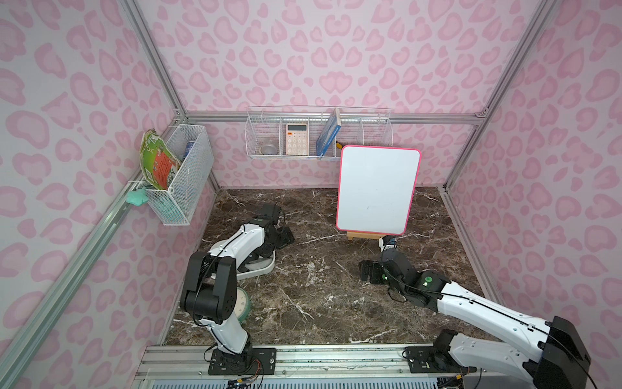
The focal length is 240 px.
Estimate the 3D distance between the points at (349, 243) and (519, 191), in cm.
63.2
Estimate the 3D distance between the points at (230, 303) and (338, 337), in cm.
44.4
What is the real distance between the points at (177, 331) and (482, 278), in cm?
112.8
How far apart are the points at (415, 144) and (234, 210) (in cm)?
89.2
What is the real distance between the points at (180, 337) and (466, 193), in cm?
129.8
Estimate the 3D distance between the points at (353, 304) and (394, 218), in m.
0.36
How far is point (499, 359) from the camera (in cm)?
51.9
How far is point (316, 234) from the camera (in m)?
1.05
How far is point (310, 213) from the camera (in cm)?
112.9
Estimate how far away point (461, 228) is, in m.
1.10
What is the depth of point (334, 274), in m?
0.93
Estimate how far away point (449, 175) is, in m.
1.22
